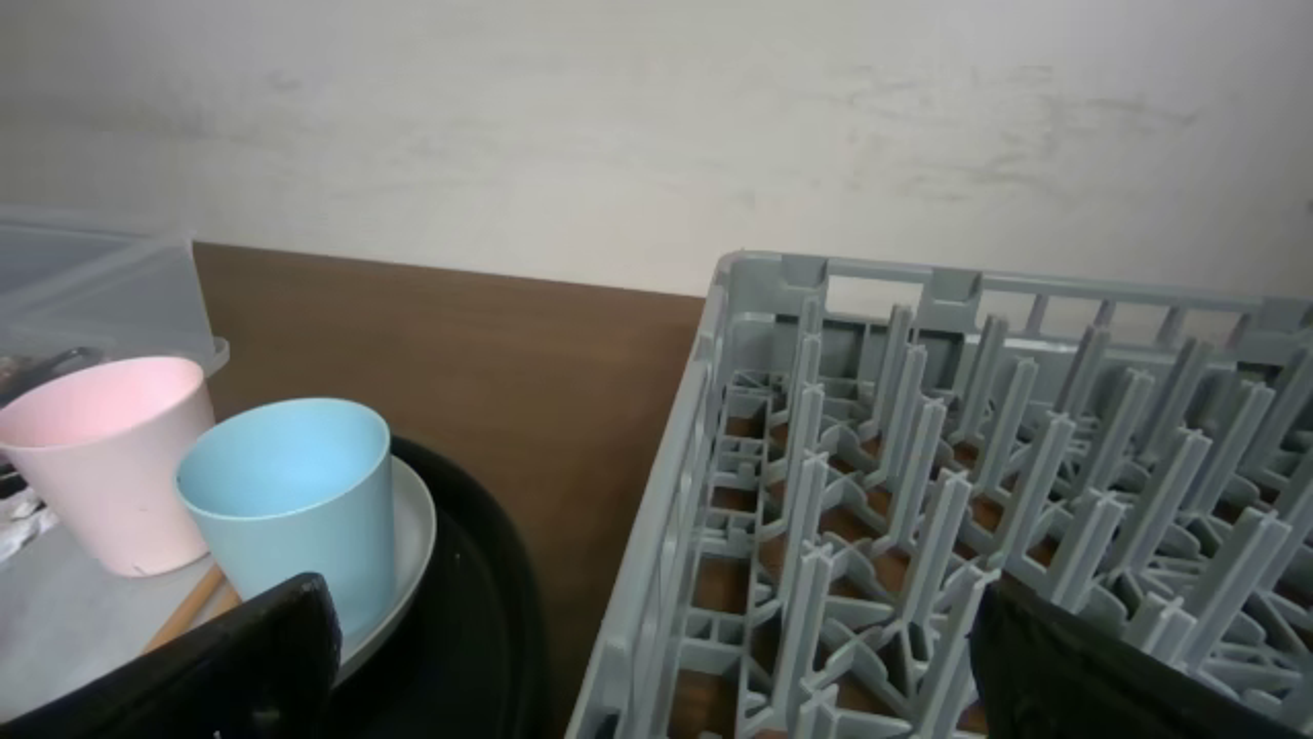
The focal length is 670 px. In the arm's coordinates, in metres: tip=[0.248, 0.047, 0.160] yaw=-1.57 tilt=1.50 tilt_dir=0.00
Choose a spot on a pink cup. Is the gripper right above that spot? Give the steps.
Pink cup: at (66, 450)
Going straight down, the gripper lands: below the picture
Gap right in the picture ≈ -0.230 m
Gap up in the picture ≈ 0.144 m
Picture right, in the arm's axes = (cos(yaw), sin(yaw)) = (cos(-1.57), sin(-1.57)) = (0.001, -1.000)
Picture up, in the arm's axes = (-sin(yaw), cos(yaw)) = (1.000, 0.001)
Move = gap right × picture right + gap up × picture up = -0.230 × (0.001, -1.000) + 0.144 × (1.000, 0.001) = (0.144, 0.230) m
Goal = tip + move = (0.248, 0.047) + (0.144, 0.230) = (0.392, 0.277) m
Length of the move = √(0.144² + 0.230²) = 0.271 m
Lined up (within 0.02 m)? 0.271 ≥ 0.02, so no
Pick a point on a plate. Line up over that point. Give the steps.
Plate: at (413, 501)
Going straight down, the gripper lands: below the picture
Gap right in the picture ≈ -0.120 m
Gap up in the picture ≈ 0.196 m
Picture right, in the arm's axes = (cos(yaw), sin(yaw)) = (cos(-1.57), sin(-1.57)) = (0.001, -1.000)
Picture up, in the arm's axes = (-sin(yaw), cos(yaw)) = (1.000, 0.001)
Move = gap right × picture right + gap up × picture up = -0.120 × (0.001, -1.000) + 0.196 × (1.000, 0.001) = (0.196, 0.120) m
Goal = tip + move = (0.248, 0.047) + (0.196, 0.120) = (0.444, 0.167) m
Length of the move = √(0.196² + 0.120²) = 0.230 m
Lined up to begin with (within 0.02 m)? 0.230 ≥ 0.02, so no
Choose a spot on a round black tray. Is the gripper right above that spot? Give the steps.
Round black tray: at (454, 678)
Going straight down, the gripper lands: below the picture
Gap right in the picture ≈ -0.079 m
Gap up in the picture ≈ 0.110 m
Picture right, in the arm's axes = (cos(yaw), sin(yaw)) = (cos(-1.57), sin(-1.57)) = (0.001, -1.000)
Picture up, in the arm's axes = (-sin(yaw), cos(yaw)) = (1.000, 0.001)
Move = gap right × picture right + gap up × picture up = -0.079 × (0.001, -1.000) + 0.110 × (1.000, 0.001) = (0.110, 0.079) m
Goal = tip + move = (0.248, 0.047) + (0.110, 0.079) = (0.358, 0.126) m
Length of the move = √(0.110² + 0.079²) = 0.135 m
Lined up (within 0.02 m)? 0.135 ≥ 0.02, so no
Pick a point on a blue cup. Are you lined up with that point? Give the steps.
Blue cup: at (284, 473)
Going straight down, the gripper lands: below the picture
Gap right in the picture ≈ -0.160 m
Gap up in the picture ≈ 0.163 m
Picture right, in the arm's axes = (cos(yaw), sin(yaw)) = (cos(-1.57), sin(-1.57)) = (0.001, -1.000)
Picture up, in the arm's axes = (-sin(yaw), cos(yaw)) = (1.000, 0.001)
Move = gap right × picture right + gap up × picture up = -0.160 × (0.001, -1.000) + 0.163 × (1.000, 0.001) = (0.163, 0.160) m
Goal = tip + move = (0.248, 0.047) + (0.163, 0.160) = (0.411, 0.207) m
Length of the move = √(0.163² + 0.160²) = 0.228 m
Lined up (within 0.02 m)? 0.228 ≥ 0.02, so no
